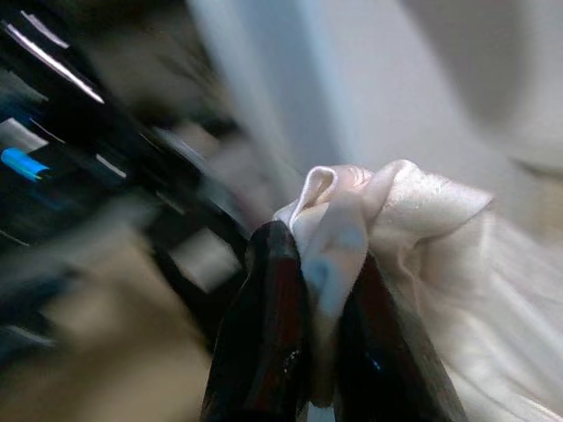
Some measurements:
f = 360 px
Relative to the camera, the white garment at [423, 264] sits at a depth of 10 centimetres.
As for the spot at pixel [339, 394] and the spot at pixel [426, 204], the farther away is the spot at pixel [426, 204].
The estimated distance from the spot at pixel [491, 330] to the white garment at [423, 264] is 3 centimetres.
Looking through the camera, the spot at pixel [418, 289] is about 10 centimetres away.
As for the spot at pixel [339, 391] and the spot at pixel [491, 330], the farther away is the spot at pixel [491, 330].
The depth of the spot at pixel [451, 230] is 9 centimetres.
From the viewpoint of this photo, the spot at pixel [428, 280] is 10 centimetres away.
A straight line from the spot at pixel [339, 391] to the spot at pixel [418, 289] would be 5 centimetres long.
